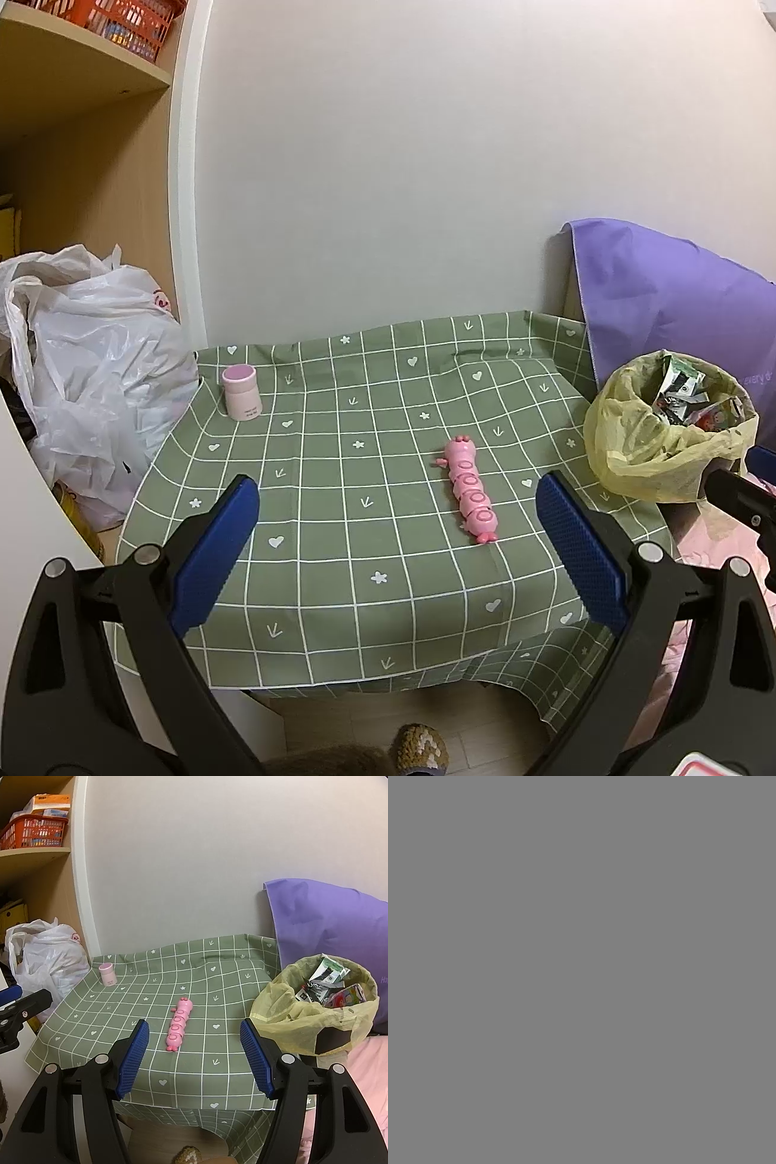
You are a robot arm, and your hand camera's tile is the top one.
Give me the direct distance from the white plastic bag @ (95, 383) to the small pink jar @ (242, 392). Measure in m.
about 0.222 meters
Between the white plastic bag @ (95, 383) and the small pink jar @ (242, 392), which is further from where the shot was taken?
the small pink jar
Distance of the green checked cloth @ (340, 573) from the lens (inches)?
about 11.7 inches
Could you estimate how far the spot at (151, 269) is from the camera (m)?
about 0.400 meters
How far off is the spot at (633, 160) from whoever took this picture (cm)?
about 46.4 centimeters
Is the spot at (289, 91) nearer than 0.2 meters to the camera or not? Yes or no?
no
